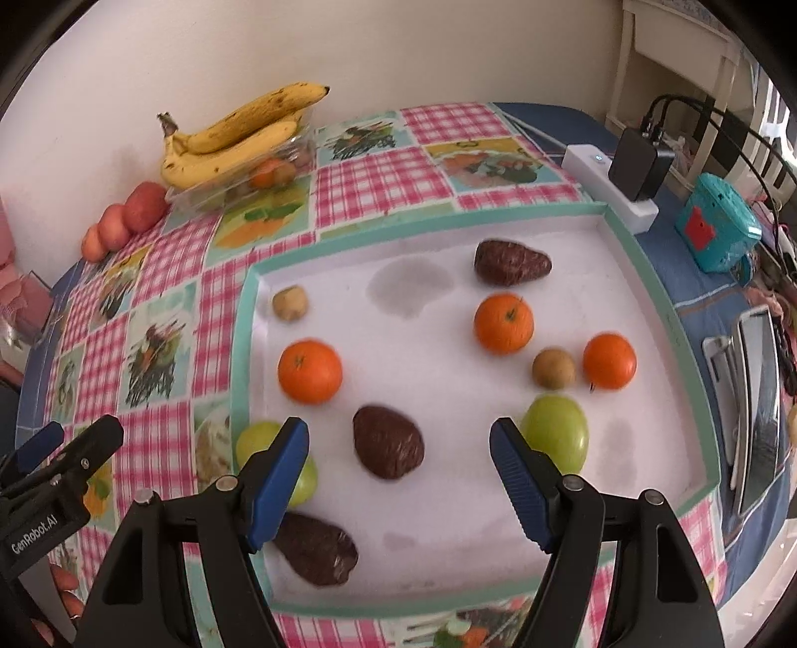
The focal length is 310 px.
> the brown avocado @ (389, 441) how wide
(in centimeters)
The span of the brown avocado @ (389, 441) from edge to edge is 3.7 cm.
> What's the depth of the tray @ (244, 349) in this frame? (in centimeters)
The range from the camera to the tray @ (244, 349) is 18.8 cm.
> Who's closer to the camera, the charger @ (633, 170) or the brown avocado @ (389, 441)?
Between the charger @ (633, 170) and the brown avocado @ (389, 441), the one more in the foreground is the brown avocado.
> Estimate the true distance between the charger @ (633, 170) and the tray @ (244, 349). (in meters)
The charger @ (633, 170) and the tray @ (244, 349) sit about 0.351 m from each other.
